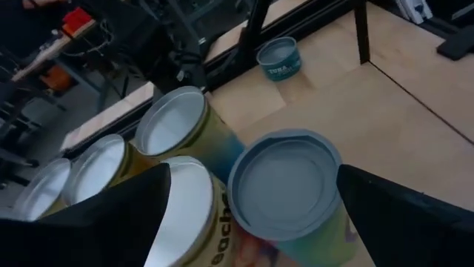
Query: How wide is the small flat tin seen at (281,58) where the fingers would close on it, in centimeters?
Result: Looks like 5.8 centimeters.
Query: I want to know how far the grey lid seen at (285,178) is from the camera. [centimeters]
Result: It's roughly 13.0 centimeters from the lens.
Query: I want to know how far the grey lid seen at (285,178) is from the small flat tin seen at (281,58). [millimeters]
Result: About 275 millimeters.
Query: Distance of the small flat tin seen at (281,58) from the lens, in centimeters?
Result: I'd say 36.3 centimeters.
